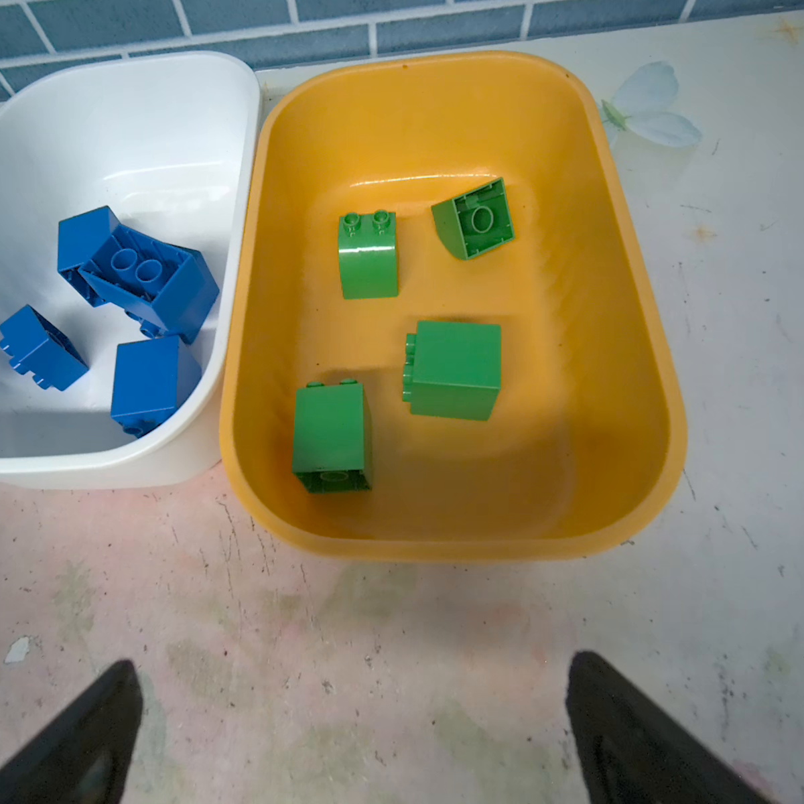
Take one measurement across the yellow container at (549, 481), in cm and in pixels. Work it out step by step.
Actual size ~ 16.5 cm
Edges: (234, 312), (654, 302)
Size in pixels = sqrt((654 - 234)**2 + (312 - 302)**2) = 420 px
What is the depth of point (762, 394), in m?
0.223
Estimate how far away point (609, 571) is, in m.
0.199
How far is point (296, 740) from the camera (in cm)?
18.6
